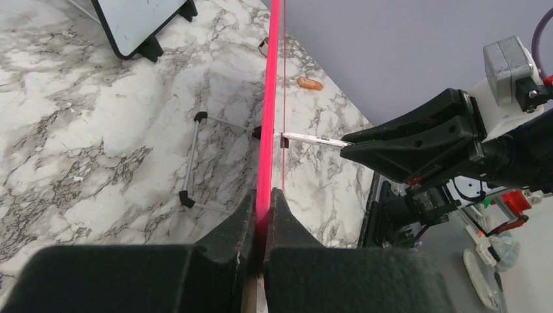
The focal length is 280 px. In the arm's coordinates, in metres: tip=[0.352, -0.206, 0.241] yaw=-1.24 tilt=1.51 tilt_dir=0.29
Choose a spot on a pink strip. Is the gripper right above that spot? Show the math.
Pink strip: pixel (267, 128)
Going straight down, the gripper lands at: (148, 279)
Gap right in the picture ≈ -0.018 m (as if seen from straight overhead; perspective puts the point's pixel right of the landing spot)
Gap up in the picture ≈ 0.018 m
Picture right, in the arm's axes = (cos(yaw), sin(yaw)) = (cos(-1.24), sin(-1.24)) = (0.325, -0.946)
Picture up, in the arm's axes = (-sin(yaw), cos(yaw)) = (0.946, 0.325)
Move = gap right × picture right + gap up × picture up = -0.018 × (0.325, -0.946) + 0.018 × (0.946, 0.325) = (0.011, 0.023) m
New position = tip + move = (0.352, -0.206) + (0.011, 0.023) = (0.363, -0.183) m
Distance to move = √(0.011² + 0.023²) = 0.025 m
Lined up (within 0.02 m)? 0.025 ≥ 0.02, so no
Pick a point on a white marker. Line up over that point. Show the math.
White marker: pixel (317, 140)
Going straight down, the gripper lands at: (148, 279)
Gap right in the picture ≈ 0.110 m
Gap up in the picture ≈ 0.133 m
Picture right, in the arm's axes = (cos(yaw), sin(yaw)) = (cos(-1.24), sin(-1.24)) = (0.325, -0.946)
Picture up, in the arm's axes = (-sin(yaw), cos(yaw)) = (0.946, 0.325)
Move = gap right × picture right + gap up × picture up = 0.110 × (0.325, -0.946) + 0.133 × (0.946, 0.325) = (0.162, -0.061) m
New position = tip + move = (0.352, -0.206) + (0.162, -0.061) = (0.514, -0.267) m
Distance to move = √(0.162² + (-0.061)²) = 0.173 m
Lined up to begin with (within 0.02 m)? 0.173 ≥ 0.02, so no
